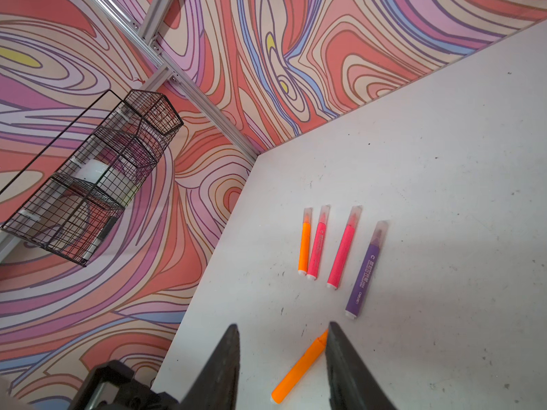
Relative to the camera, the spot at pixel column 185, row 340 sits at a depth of 21.1 inches.
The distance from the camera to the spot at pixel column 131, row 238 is 23.6 inches.
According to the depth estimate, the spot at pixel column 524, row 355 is 7.5 inches from the camera.
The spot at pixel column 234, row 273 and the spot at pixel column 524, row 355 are 18.6 inches apart.
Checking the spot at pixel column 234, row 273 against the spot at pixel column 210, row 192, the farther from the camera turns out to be the spot at pixel column 210, row 192.
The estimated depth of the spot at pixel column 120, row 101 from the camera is 23.2 inches.
